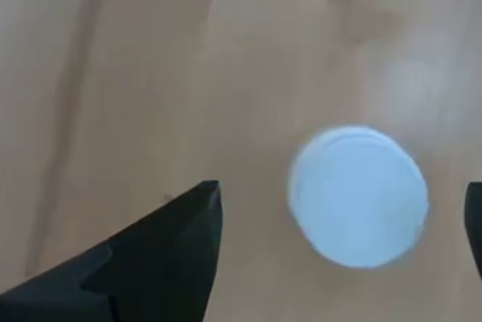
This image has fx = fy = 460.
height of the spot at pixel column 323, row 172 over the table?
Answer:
About 0.070 m.
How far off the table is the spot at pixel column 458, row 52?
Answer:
About 0.000 m.
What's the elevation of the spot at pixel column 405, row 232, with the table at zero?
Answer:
About 0.070 m.
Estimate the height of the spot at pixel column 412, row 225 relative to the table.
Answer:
About 0.070 m.
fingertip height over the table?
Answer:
About 0.087 m.
